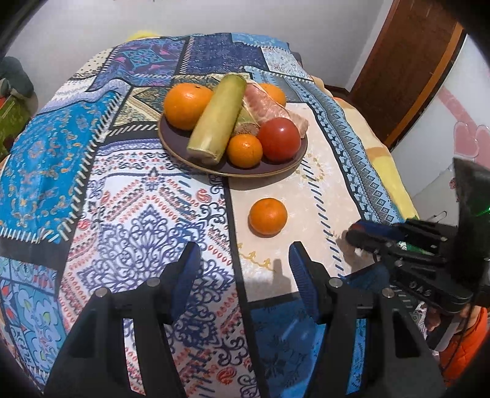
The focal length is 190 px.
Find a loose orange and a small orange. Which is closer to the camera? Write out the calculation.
Loose orange: pixel (268, 216), depth ~ 15.7 cm
Small orange: pixel (244, 150), depth ~ 18.2 cm
Comparison: 15.7 < 18.2
Answer: loose orange
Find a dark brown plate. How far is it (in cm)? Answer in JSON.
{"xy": [171, 143], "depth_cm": 18.8}
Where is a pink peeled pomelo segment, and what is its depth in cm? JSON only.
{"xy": [269, 107], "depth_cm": 21.6}
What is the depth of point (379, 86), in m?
1.315
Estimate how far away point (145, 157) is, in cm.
18.9
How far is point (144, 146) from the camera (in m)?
0.196
